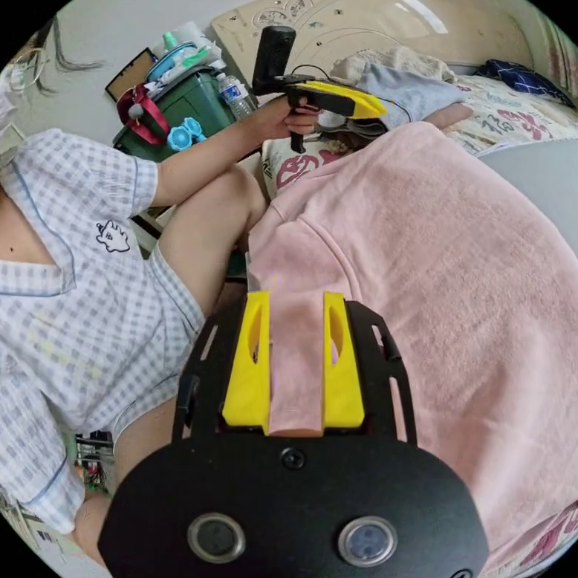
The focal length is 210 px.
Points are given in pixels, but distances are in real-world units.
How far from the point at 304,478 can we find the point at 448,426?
0.175m

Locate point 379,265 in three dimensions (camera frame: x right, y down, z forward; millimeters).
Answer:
(102, -27, 224)

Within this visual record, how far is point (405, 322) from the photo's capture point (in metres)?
0.187

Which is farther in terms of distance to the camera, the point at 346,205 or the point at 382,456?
the point at 346,205

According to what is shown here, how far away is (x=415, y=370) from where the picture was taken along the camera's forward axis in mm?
162

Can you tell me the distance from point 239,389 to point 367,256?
211mm

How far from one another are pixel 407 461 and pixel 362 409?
0.023m

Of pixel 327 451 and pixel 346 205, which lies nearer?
pixel 327 451

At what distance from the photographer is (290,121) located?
297 millimetres

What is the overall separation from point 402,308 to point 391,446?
0.176 meters

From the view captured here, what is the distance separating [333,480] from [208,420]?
42 millimetres

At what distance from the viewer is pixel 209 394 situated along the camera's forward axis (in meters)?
0.065

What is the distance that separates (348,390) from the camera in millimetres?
66

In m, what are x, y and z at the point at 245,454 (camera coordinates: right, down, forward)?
(-0.012, 0.043, 0.044)

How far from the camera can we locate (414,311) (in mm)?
186

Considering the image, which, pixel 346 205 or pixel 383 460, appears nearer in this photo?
pixel 383 460

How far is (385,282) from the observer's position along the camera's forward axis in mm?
213

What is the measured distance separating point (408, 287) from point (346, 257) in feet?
0.259

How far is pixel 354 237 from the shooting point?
0.246m

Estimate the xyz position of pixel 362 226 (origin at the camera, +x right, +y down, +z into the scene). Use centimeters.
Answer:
(9.3, -7.9, 24.8)

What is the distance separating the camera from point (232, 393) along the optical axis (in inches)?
2.60
